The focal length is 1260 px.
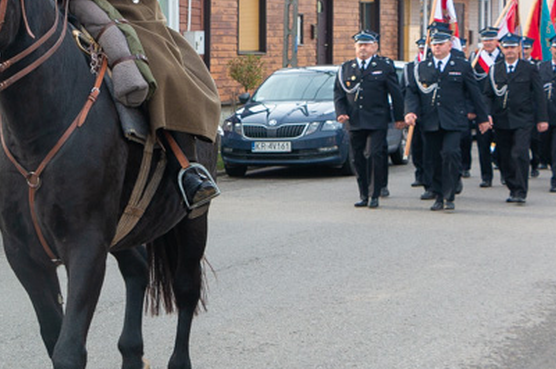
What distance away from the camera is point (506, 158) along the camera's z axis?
16783mm

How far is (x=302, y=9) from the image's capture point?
3033 centimetres

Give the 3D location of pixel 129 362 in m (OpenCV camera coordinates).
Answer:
(-0.69, 0.83, 5.88)

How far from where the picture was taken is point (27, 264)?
16.4 feet

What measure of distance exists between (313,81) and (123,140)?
1461 centimetres

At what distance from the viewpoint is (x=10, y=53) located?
183 inches

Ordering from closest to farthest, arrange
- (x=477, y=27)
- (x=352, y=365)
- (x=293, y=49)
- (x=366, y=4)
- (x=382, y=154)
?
(x=352, y=365) → (x=382, y=154) → (x=293, y=49) → (x=366, y=4) → (x=477, y=27)

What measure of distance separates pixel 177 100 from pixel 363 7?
96.0 ft

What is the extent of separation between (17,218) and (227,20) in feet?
73.4

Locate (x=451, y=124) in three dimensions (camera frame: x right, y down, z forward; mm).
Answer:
(2026, -717, 15068)

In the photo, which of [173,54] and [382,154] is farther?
[382,154]

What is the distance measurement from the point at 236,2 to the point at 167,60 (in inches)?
867

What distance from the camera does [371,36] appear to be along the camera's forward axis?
619 inches

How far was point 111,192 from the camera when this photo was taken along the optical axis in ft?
16.5

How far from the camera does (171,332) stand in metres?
7.70

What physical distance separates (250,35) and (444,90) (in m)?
13.7

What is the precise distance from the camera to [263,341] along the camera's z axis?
7.51 meters

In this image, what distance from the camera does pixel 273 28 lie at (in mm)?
28989

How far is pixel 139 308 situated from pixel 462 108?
9776 millimetres

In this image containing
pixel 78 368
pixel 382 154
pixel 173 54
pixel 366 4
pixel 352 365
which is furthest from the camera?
pixel 366 4

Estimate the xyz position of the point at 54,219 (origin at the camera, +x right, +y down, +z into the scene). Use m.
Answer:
(-0.87, 0.14, 4.86)

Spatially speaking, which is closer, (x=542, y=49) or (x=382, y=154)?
(x=382, y=154)

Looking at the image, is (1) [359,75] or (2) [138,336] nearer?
(2) [138,336]
